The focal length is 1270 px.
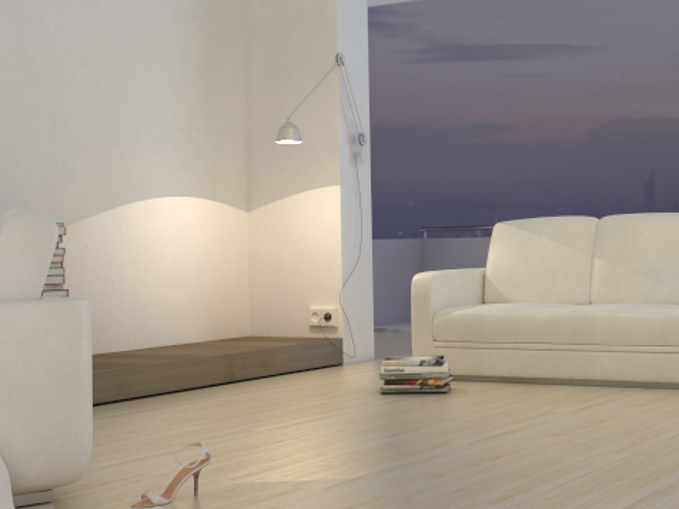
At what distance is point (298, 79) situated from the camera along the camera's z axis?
309 inches

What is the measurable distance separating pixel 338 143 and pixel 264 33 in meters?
0.91

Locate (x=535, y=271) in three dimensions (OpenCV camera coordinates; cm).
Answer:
(109, 9, 696)

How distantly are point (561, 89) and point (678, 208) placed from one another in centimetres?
196

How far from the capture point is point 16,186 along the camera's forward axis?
21.4ft

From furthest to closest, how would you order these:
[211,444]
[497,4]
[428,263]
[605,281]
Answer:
[497,4]
[428,263]
[605,281]
[211,444]

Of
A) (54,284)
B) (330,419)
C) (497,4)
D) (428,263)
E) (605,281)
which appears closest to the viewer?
(330,419)

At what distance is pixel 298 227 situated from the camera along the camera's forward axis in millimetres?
7857

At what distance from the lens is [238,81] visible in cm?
802

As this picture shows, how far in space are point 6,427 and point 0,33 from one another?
3.42 metres

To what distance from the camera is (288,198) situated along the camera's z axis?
7.90 meters

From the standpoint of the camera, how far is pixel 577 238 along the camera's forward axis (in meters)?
6.90

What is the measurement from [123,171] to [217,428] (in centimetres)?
245

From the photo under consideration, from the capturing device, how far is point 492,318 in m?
6.48

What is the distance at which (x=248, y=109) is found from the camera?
806 cm

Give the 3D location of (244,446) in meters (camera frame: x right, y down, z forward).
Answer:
(-0.34, 0.69, 4.62)

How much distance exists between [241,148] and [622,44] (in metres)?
7.71

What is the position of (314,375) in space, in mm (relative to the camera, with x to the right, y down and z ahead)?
(-135, 672, 7115)

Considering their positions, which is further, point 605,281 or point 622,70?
point 622,70

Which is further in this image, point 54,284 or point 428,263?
point 428,263

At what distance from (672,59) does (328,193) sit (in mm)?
8081

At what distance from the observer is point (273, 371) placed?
23.3 feet
